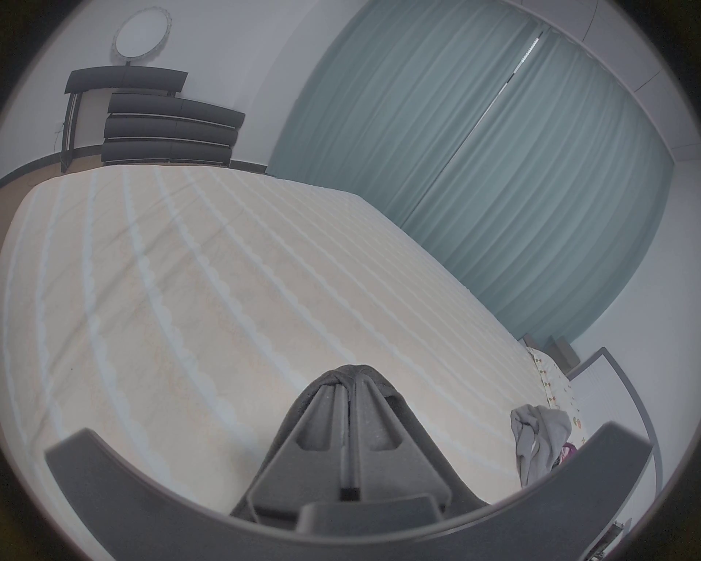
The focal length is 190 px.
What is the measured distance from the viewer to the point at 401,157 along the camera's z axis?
4.027 feet

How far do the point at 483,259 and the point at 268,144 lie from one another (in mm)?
2270

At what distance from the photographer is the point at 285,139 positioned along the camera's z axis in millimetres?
1643

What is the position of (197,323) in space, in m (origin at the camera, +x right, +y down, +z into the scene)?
(-0.163, 0.046, 0.166)

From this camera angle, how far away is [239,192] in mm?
409

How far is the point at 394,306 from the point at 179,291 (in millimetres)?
372

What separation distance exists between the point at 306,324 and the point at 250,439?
0.153m

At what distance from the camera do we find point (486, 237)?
3.662 feet

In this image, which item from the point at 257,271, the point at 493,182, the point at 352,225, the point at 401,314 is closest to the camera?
the point at 257,271

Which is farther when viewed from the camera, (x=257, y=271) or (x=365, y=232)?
(x=365, y=232)

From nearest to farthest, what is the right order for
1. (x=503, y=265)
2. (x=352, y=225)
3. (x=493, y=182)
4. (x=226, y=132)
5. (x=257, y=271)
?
(x=257, y=271) < (x=352, y=225) < (x=493, y=182) < (x=503, y=265) < (x=226, y=132)

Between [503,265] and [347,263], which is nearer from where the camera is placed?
[347,263]

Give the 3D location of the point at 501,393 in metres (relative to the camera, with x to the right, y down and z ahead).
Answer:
(0.410, 0.305, 0.380)

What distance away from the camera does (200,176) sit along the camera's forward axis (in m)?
0.363

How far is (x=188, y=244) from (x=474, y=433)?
56.1 centimetres

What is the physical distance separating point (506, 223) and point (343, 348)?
1.399 m

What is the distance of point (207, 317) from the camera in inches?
6.99

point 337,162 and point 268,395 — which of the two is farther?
point 337,162

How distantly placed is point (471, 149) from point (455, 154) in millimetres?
123

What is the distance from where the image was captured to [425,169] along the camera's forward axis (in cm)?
118.1

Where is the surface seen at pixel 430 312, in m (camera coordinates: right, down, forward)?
(0.215, 0.084, 0.479)

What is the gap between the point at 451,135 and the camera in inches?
39.95

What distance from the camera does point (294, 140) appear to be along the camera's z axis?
5.243 ft
